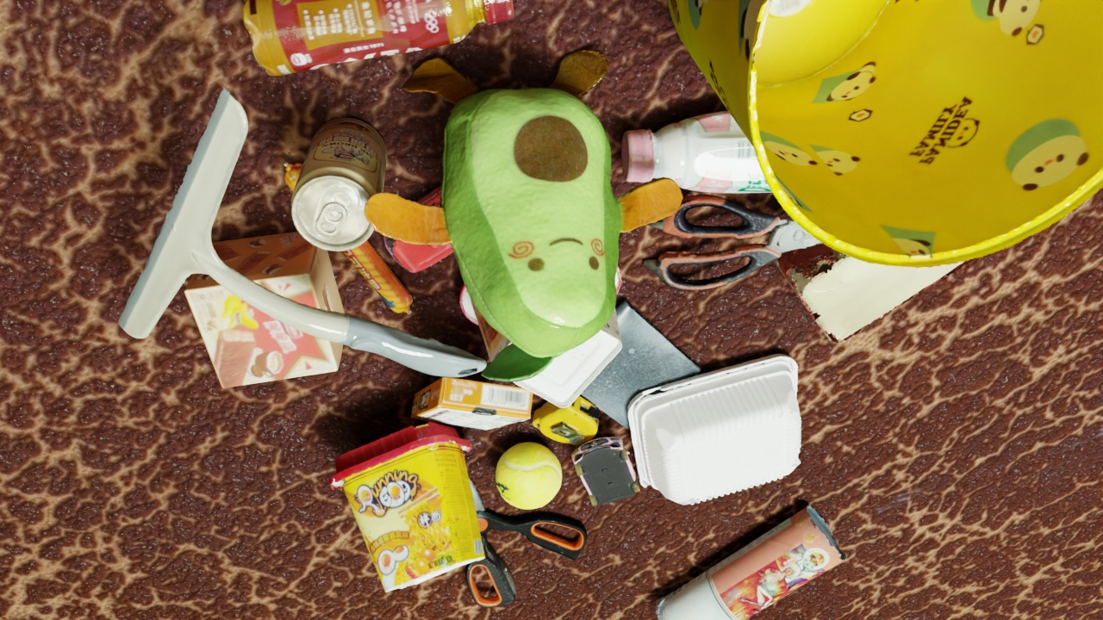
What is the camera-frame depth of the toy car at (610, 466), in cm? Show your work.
Opposite edges: (594, 439), (618, 500)
Physical span across the line of sight ≈ 6.6 cm
Span in pixels = √((618 − 594)² + (500 − 439)²) = 66 px
Focal length ≈ 790 px
Distance = focal length × physical span / span in pixels = 790 × 6.6 / 66 = 79.0 cm
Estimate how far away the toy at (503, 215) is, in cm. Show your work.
Opposite edges: (423, 61), (612, 316)
Physical span across the line of sight ≈ 21.8 cm
Span in pixels = √((612 − 423)² + (316 − 61)²) = 317 px
Distance = focal length × physical span / span in pixels = 790 × 21.8 / 317 = 54.3 cm
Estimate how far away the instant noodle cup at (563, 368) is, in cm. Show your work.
Opposite edges: (463, 313), (620, 338)
Physical span across the line of sight ≈ 13.0 cm
Span in pixels = √((620 − 463)² + (338 − 313)²) = 159 px
Distance = focal length × physical span / span in pixels = 790 × 13.0 / 159 = 64.6 cm
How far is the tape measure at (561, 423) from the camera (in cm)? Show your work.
Opposite edges: (531, 420), (598, 420)
Physical span across the line of sight ≈ 6.4 cm
Span in pixels = 598 − 531 = 67 px
Distance = focal length × physical span / span in pixels = 790 × 6.4 / 67 = 75.5 cm
